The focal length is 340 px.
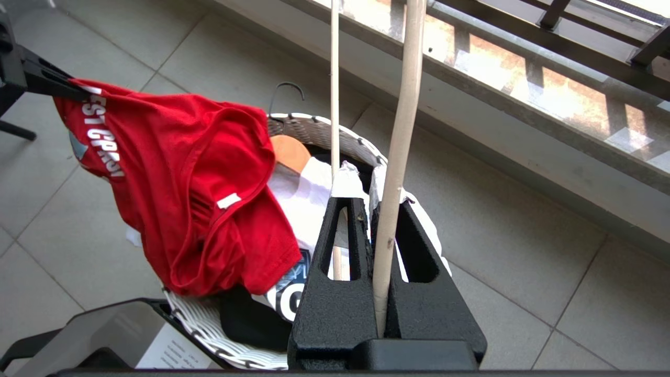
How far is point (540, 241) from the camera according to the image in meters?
0.713

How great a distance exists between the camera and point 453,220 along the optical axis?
75.8 cm

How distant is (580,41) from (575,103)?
0.087 m

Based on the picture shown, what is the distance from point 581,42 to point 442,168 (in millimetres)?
367

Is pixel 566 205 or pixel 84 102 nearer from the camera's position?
pixel 84 102

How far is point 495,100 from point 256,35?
2.291 ft

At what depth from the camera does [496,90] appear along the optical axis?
53.1cm

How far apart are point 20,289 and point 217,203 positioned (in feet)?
2.772

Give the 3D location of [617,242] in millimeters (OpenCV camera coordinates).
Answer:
(573, 111, 686)

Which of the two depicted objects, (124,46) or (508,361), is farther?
(124,46)

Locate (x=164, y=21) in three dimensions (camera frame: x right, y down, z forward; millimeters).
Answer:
(-527, -510, 1035)

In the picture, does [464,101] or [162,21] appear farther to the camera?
[162,21]

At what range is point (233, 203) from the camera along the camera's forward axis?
42.3 cm

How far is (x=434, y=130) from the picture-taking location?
2.601ft

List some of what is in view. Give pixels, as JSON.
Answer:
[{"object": "wooden hanger", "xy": [290, 151]}]

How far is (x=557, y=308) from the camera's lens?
2.221 ft

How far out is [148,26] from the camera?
3.412 ft

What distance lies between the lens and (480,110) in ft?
1.985
